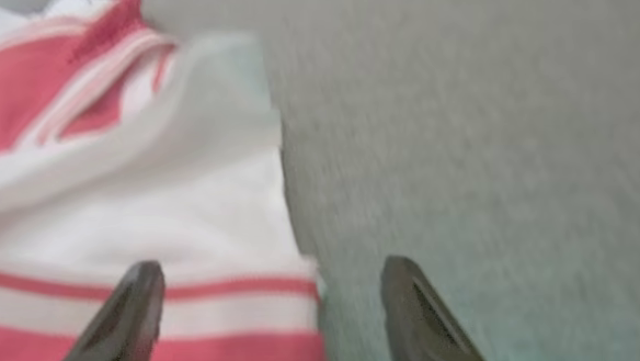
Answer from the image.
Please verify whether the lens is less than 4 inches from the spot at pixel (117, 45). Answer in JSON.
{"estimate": false}

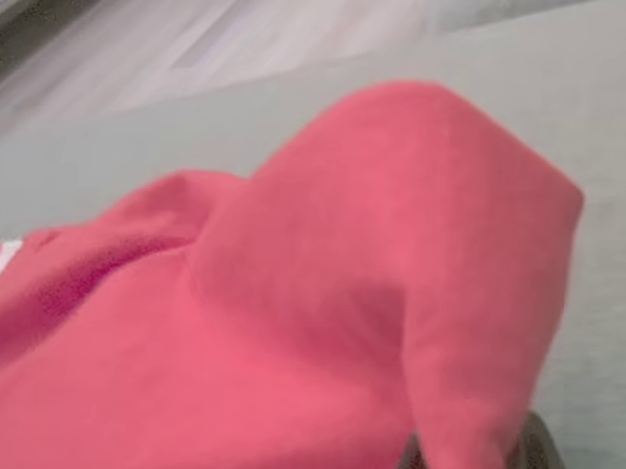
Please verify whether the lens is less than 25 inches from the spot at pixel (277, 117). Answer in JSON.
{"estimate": true}

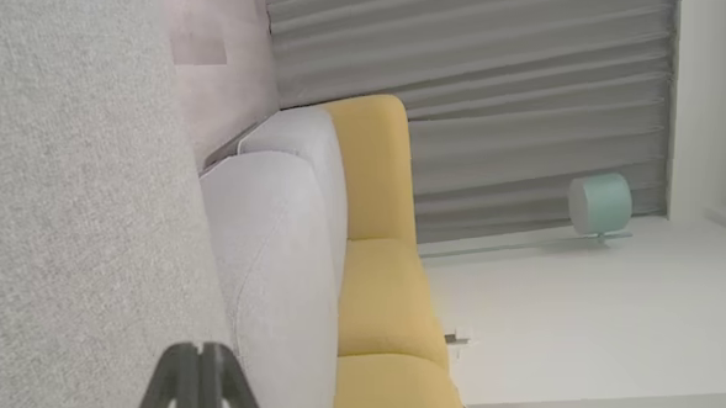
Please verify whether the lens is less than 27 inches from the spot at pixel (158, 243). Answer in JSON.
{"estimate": true}

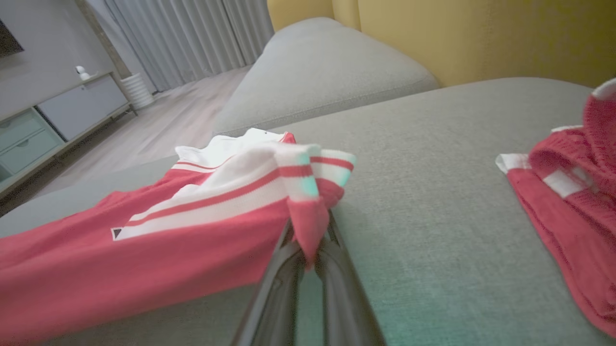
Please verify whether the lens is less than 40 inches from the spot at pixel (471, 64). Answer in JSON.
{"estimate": true}

